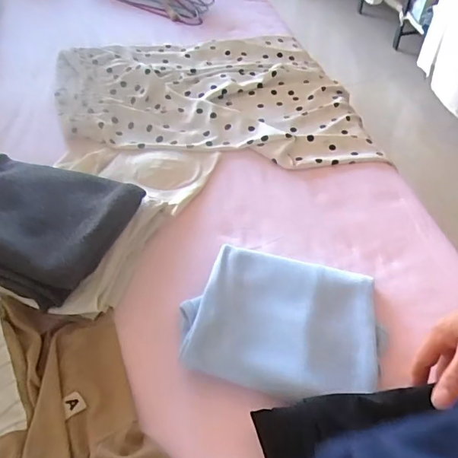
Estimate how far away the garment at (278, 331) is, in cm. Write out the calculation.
Edges: (180, 306), (378, 349)
Physical size ~ 22.2 cm
Size in the image = sqrt((378 - 180)**2 + (349 - 306)**2) = 203 px
Focal length ~ 450 px
Distance from the camera = focal length * physical size / size in the image = 450 * 22.2 / 203 = 49.2 cm
